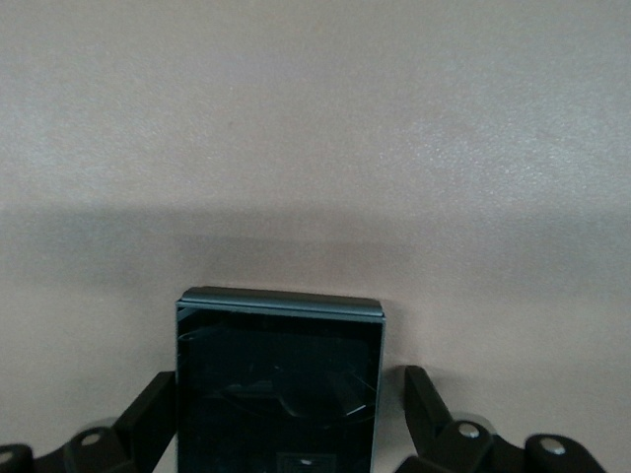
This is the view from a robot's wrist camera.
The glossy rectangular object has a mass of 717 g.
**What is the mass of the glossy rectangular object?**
717 g

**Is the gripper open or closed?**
It is open.

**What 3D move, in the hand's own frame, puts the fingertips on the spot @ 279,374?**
I'd say 0.1 in to the left, 0.7 in up and 1.3 in back.

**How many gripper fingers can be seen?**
There are two gripper fingers in view.

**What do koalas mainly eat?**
Koalas mainly eat eucalyptus leaves.

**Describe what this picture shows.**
A dark, glossy, rectangular object sits between black gripper parts against a plain beige surface.

